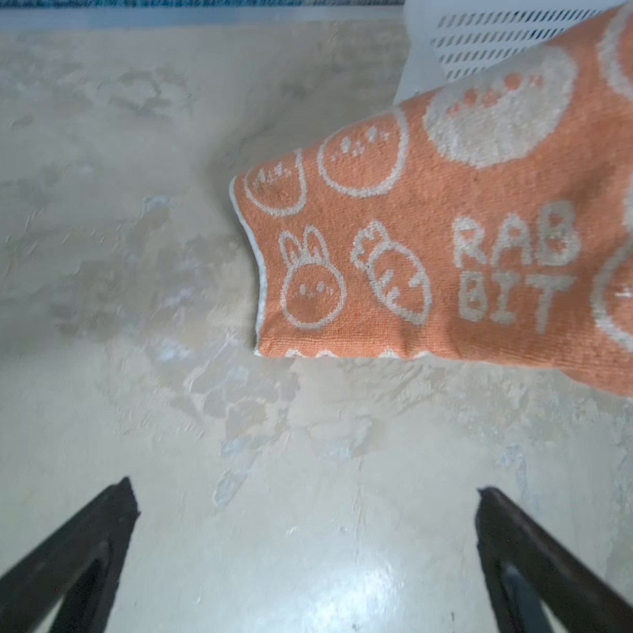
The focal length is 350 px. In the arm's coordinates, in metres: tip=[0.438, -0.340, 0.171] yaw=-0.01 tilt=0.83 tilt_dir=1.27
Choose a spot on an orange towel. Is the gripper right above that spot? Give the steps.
Orange towel: at (469, 231)
Going straight down, the gripper lands at: (231, 466)
Error right in the picture ≈ 0.090 m
Error up in the picture ≈ 0.103 m
Picture right, in the arm's axes = (cos(yaw), sin(yaw)) = (cos(-0.01), sin(-0.01)) = (1.000, -0.010)
Picture up, in the arm's axes = (-sin(yaw), cos(yaw)) = (0.010, 1.000)
Move = error right × picture right + error up × picture up = 0.090 × (1.000, -0.010) + 0.103 × (0.010, 1.000) = (0.091, 0.102) m
Target = tip + move = (0.438, -0.340) + (0.091, 0.102) = (0.529, -0.238) m
Distance to move = √(0.091² + 0.102²) = 0.137 m
Lined up (within 0.02 m)? 0.137 ≥ 0.02, so no
